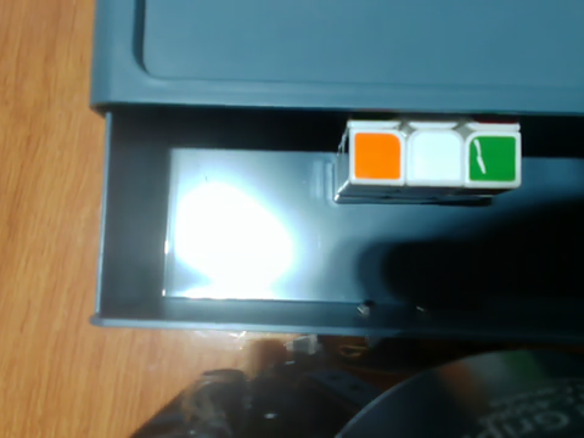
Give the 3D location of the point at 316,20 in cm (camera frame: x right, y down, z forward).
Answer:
(0.8, -6.2, 17.1)

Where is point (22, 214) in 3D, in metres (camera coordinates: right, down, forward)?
(-0.117, -0.002, 0.240)

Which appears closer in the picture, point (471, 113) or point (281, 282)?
point (471, 113)

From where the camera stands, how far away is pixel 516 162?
0.598 ft

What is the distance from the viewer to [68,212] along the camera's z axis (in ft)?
0.79

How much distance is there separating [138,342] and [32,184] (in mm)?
83

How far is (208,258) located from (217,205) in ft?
0.08

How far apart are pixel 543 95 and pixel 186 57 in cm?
11.0

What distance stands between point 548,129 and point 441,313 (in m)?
0.08

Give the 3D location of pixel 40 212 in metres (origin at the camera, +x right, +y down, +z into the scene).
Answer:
(-0.109, -0.003, 0.240)

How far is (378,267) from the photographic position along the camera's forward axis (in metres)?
0.24

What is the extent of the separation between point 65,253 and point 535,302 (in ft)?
0.67

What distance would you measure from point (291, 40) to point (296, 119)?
1.08 inches

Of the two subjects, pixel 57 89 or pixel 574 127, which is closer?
pixel 574 127

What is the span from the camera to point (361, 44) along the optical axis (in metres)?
0.17

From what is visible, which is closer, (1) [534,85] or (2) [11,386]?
(1) [534,85]

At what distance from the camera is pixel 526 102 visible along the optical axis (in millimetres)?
171

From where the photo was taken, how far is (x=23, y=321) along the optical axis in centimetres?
23.7

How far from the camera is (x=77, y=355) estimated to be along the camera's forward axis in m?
0.23

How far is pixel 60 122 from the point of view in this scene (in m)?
0.24

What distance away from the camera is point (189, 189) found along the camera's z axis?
0.790 feet
